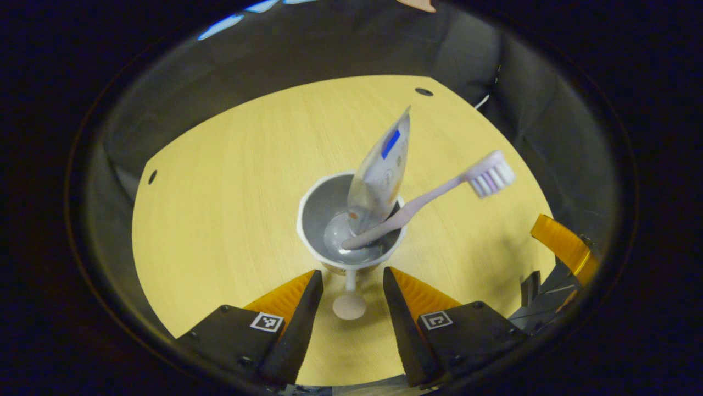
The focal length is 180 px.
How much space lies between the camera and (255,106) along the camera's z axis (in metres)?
0.313

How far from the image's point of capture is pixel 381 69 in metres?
0.332
